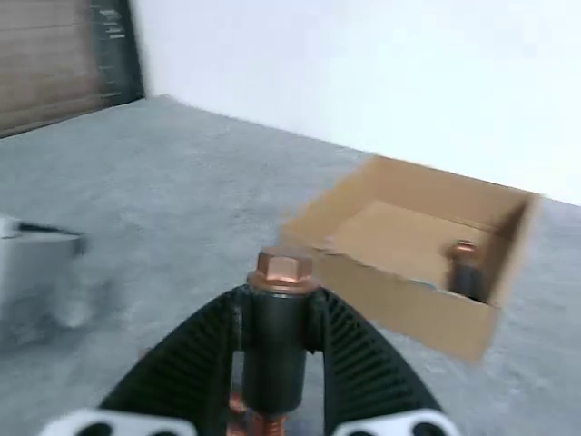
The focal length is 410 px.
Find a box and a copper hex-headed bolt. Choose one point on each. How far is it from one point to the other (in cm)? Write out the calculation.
Box: pixel (378, 233), depth ≈ 36.5 cm
Copper hex-headed bolt: pixel (283, 272), depth ≈ 11.1 cm
Offset in the image plane ≈ 7.3 cm
Depth offset = 36.5 - 11.1 = 25.4 cm
Distance = sqrt(offset in the image plane^2 + depth offset^2) = sqrt(7.3^2 + 25.4^2) = 26.4 cm
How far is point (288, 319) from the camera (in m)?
0.109
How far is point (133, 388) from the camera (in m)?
0.077
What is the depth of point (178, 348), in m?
0.090
